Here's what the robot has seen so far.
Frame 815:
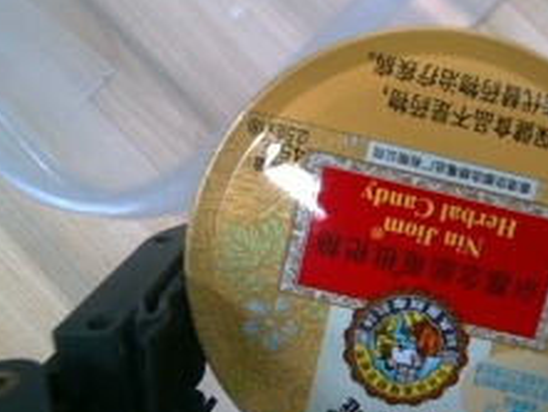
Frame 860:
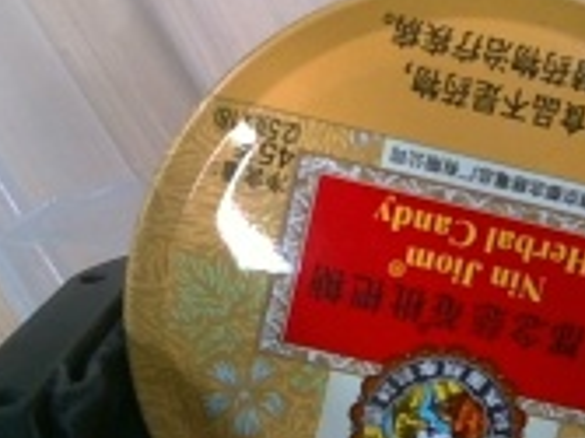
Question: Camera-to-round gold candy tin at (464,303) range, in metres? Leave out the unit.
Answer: 0.073

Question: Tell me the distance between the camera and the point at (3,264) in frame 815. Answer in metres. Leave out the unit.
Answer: 0.232

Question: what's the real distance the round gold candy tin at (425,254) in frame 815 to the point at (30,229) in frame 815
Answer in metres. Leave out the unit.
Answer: 0.198

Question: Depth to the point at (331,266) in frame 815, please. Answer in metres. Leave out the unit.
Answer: 0.073

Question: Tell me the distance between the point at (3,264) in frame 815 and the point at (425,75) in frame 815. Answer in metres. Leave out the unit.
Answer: 0.209

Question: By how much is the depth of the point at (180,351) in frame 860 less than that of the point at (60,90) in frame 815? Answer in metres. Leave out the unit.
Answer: 0.160

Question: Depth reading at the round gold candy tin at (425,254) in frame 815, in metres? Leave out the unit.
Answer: 0.070

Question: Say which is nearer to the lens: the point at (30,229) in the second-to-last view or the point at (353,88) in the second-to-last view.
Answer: point at (353,88) in the second-to-last view

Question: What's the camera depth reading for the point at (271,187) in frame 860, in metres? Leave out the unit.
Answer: 0.075

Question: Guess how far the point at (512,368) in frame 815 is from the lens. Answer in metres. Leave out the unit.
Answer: 0.070

